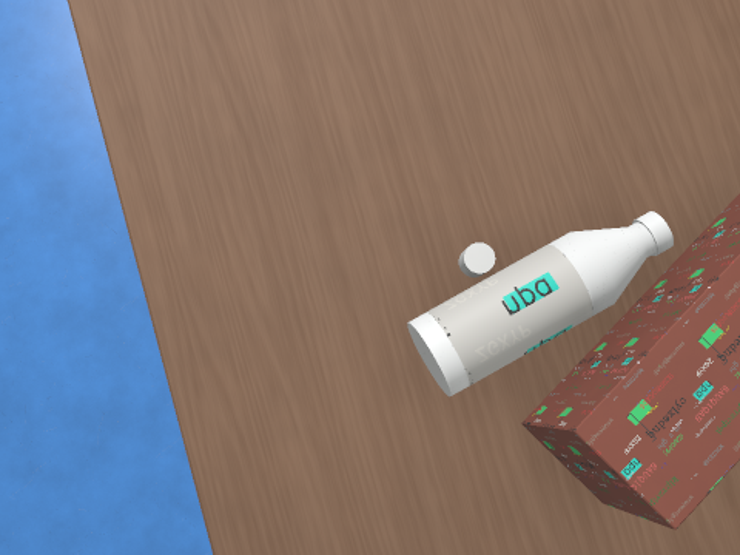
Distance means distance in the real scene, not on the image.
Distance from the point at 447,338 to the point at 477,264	7 cm
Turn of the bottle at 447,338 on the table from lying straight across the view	30 degrees
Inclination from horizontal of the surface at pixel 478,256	0 degrees
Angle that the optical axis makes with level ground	82 degrees
